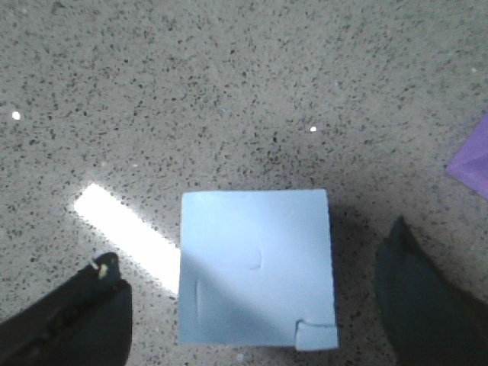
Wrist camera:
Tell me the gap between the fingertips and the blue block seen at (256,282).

about 36 millimetres

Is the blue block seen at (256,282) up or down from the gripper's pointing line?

down

